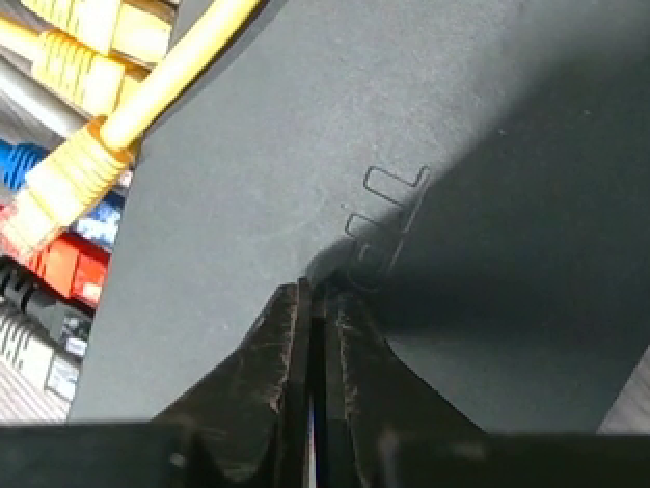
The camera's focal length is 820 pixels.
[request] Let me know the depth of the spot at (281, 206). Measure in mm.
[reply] Its depth is about 151 millimeters.
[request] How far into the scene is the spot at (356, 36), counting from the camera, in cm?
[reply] Its depth is about 13.5 centimeters.
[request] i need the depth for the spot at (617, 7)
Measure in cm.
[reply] The spot at (617, 7) sits about 12.0 centimeters away.
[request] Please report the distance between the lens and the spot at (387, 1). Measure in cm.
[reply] About 13.2 centimeters from the camera.
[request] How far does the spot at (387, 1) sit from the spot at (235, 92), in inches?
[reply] Estimated: 1.3 inches.
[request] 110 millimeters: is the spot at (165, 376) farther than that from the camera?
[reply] yes
